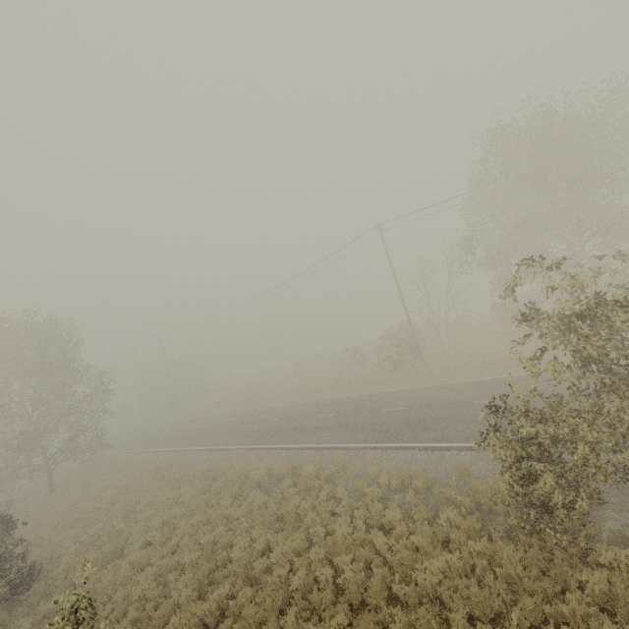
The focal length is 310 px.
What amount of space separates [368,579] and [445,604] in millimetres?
1935

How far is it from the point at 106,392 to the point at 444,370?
2717cm

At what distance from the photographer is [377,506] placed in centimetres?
990

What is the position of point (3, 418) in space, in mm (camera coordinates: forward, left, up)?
(20688, 20461, -6820)

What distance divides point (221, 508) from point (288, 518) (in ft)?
12.2

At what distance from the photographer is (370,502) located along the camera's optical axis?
10.1m

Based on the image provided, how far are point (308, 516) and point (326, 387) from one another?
18.6m

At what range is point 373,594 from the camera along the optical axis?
698 cm

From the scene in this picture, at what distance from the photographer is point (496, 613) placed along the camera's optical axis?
6.35 meters

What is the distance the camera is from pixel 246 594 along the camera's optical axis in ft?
28.6

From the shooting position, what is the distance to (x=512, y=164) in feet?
59.2

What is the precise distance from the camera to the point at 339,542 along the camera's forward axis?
8641 millimetres

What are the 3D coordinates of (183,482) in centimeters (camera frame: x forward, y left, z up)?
(1720, 718, -917)

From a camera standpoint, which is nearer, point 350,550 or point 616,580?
point 616,580

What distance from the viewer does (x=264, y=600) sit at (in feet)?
27.4

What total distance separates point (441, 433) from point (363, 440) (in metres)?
3.76

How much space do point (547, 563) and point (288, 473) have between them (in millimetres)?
10064

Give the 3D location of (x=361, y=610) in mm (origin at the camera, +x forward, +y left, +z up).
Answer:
(7359, -1092, -6934)

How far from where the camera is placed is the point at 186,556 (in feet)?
34.4

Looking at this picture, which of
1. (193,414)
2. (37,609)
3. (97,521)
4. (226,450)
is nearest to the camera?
(37,609)

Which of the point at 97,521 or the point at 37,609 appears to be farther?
the point at 97,521

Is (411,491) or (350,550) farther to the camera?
(411,491)

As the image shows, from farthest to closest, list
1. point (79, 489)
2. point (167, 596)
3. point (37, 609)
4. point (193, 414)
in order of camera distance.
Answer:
point (193, 414)
point (79, 489)
point (37, 609)
point (167, 596)
